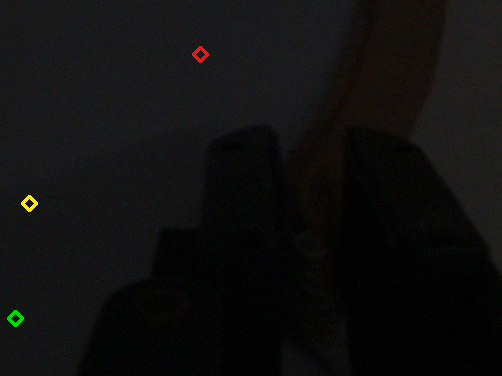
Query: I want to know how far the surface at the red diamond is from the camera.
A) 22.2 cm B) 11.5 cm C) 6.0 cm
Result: B
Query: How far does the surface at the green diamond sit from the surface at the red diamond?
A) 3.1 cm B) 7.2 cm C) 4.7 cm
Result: C
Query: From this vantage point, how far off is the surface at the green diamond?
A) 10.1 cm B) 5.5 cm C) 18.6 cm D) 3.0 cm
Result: A
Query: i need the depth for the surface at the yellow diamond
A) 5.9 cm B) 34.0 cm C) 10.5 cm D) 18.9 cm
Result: C
